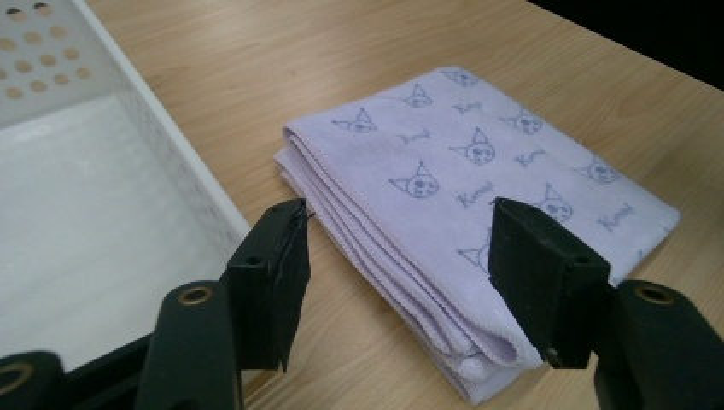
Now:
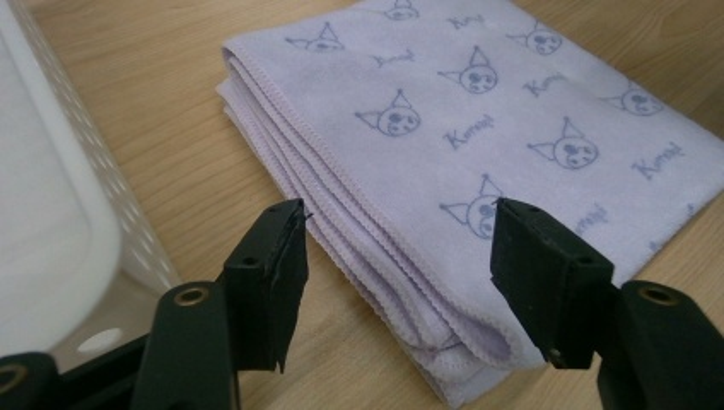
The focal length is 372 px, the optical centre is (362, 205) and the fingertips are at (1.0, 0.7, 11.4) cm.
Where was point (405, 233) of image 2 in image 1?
[434, 271]
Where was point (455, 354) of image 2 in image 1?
[475, 360]
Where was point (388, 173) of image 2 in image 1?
[417, 226]
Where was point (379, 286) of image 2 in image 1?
[418, 310]
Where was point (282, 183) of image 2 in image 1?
[335, 233]
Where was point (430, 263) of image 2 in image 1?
[454, 293]
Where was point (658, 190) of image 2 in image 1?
[616, 239]
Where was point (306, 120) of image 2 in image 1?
[352, 185]
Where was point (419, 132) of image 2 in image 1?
[438, 194]
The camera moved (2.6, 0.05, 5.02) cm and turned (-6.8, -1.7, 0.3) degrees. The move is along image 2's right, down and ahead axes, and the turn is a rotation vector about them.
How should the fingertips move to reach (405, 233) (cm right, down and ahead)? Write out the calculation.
Match in image 1: (434, 271)
Lens distortion: small
With the camera's turn undone = (434, 271) rotated by (6.8, 1.7, -0.3) degrees = (445, 226)
Parallax in x = 445 - 405 = 40 px
Pixels from centre = 445 - 362 = 83 px
Depth = (focal length * move right - pixels from centre * move ahead) / parallax = (372 * 2.6 - 83 * 5.02) / 40 = (967.2 - 416.66) / 40 = 550.54 / 40 = 13.8 cm
Right of the camera = (x - centre x) * depth / focal length = (405 - 362) * 13.8 / 372 = 1.6 cm
Down from the camera = (y - centre y) * depth / focal length = (233 - 205) * 13.8 / 372 = 1.0 cm
Offset = (right, down, depth) - fingertips = (1.6, 1.0, 13.8) - (1.0, 0.7, 11.4) = (0.6, 0.3, 2.4) cm
Is that point where the fingertips would close? no
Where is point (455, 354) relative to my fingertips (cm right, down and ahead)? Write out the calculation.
Match in image 1: (475, 360)
Lens distortion: small
With the camera's turn undone = (475, 360) rotated by (6.8, 1.7, -0.3) degrees = (483, 311)
Parallax in y = 311 - 354 = -43 px
Pixels from centre = 311 - 205 = 106 px
Depth = (focal length * move down - pixels from centre * move ahead) / parallax = (372 * 0.05 - 106 * 5.02) / (-43) = (18.6 - 532.12) / (-43) = -513.52 / (-43) = 11.9 cm
Right of the camera = (x - centre x) * depth / focal length = (455 - 362) * 11.9 / 372 = 3.0 cm
Down from the camera = (y - centre y) * depth / focal length = (354 - 205) * 11.9 / 372 = 4.8 cm
Offset = (right, down, depth) - fingertips = (3.0, 4.8, 11.9) - (1.0, 0.7, 11.4) = (2.0, 4.1, 0.5) cm
Is that point where the fingertips would close? no
